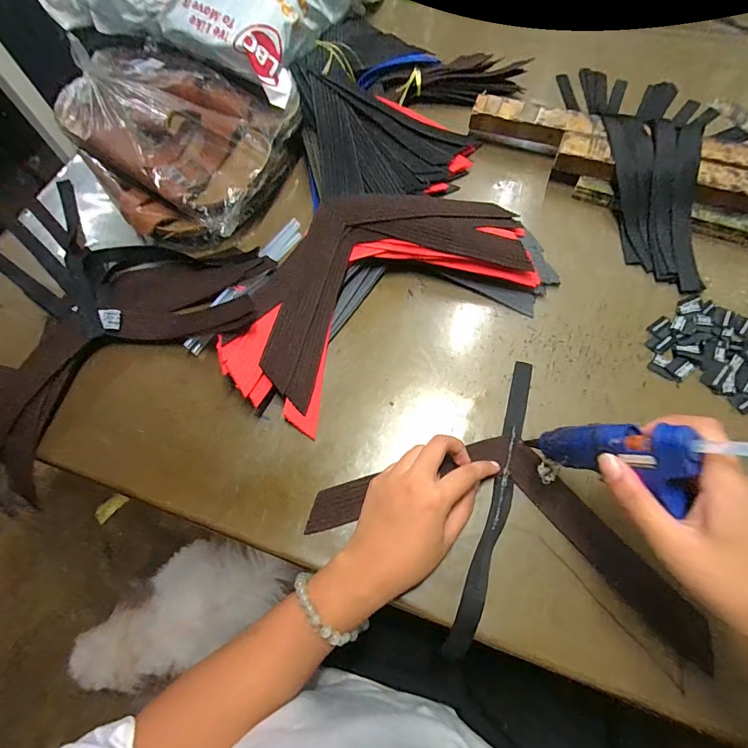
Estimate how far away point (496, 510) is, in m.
0.335
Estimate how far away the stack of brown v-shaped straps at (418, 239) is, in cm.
40.1
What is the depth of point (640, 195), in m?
0.435
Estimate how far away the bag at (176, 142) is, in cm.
47.4
